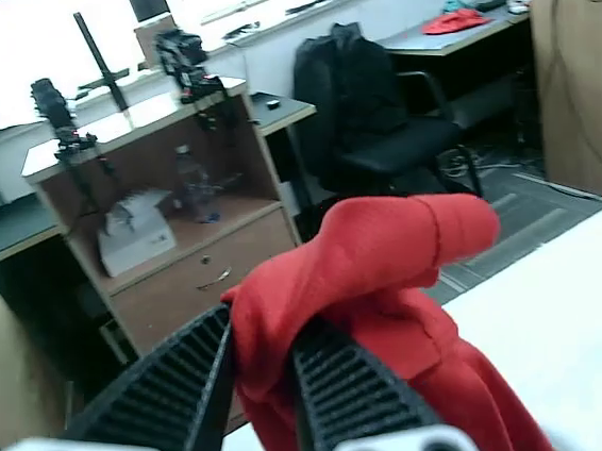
Could you tell me how far apart the spot at pixel column 396, row 398 and the spot at pixel column 548, row 143 really are? Tell me briefly.
Answer:
Somewhere around 2.35 m.
Can you tell me whether the spot at pixel column 396, row 398 or the spot at pixel column 4, row 254 is closer to the camera? Tell me briefly.
Answer:
Closer: the spot at pixel column 396, row 398
Please report the distance between the lens and the spot at pixel column 424, row 106. Tell me briefly.
Answer:
It's 2.28 m away.
How do the spot at pixel column 548, row 143 and the spot at pixel column 286, row 206 compare, which is closer to the camera? Tell me briefly.
Answer:
Pretty sure it's the spot at pixel column 286, row 206.
Along the viewing direction, how far away is the spot at pixel column 141, row 163? Tell me briefly.
Answer:
Estimated at 1.48 m.
